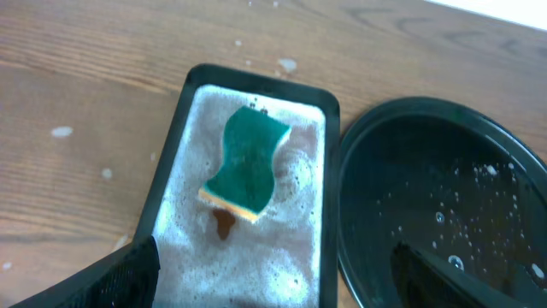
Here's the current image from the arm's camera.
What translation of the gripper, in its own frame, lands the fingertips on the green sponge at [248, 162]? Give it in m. left by 0.029 meters, down by 0.066 meters, forward by 0.192 meters
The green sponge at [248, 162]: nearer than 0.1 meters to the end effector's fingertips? no
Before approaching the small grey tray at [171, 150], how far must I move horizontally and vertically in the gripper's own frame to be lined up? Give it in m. left by 0.116 meters, down by 0.059 meters
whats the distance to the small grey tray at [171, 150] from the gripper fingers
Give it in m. 0.245 meters
